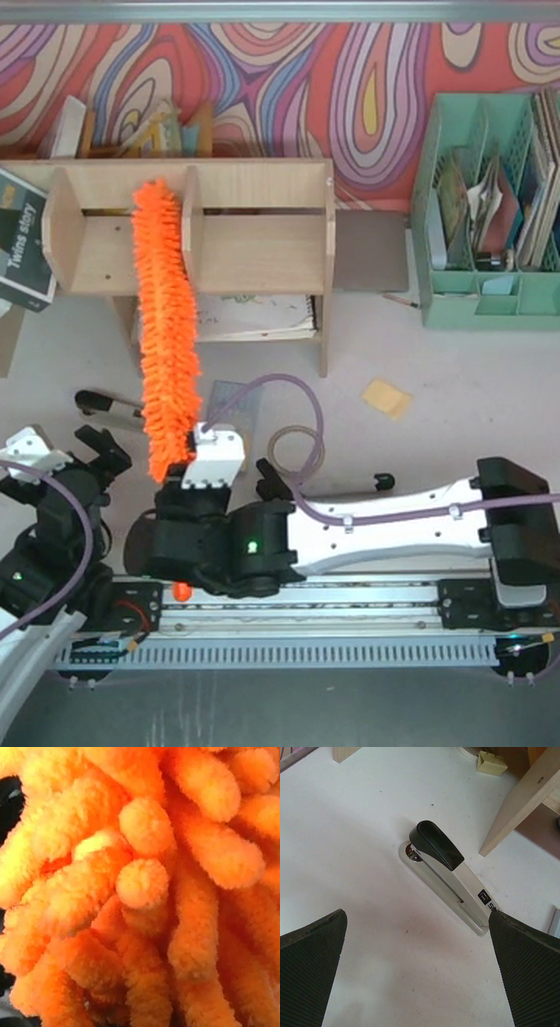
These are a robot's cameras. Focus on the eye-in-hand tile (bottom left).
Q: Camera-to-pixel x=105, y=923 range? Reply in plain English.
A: It's about 8 cm away.
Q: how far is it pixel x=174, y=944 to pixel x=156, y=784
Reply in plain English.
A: roughly 3 cm
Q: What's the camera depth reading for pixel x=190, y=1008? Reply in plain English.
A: 8 cm, roughly.
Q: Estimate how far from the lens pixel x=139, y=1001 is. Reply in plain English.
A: Its depth is about 8 cm.
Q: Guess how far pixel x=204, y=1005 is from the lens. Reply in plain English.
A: Close to 8 cm.
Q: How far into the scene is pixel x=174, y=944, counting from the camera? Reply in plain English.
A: Depth: 8 cm.
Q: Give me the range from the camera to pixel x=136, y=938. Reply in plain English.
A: It's about 8 cm away.
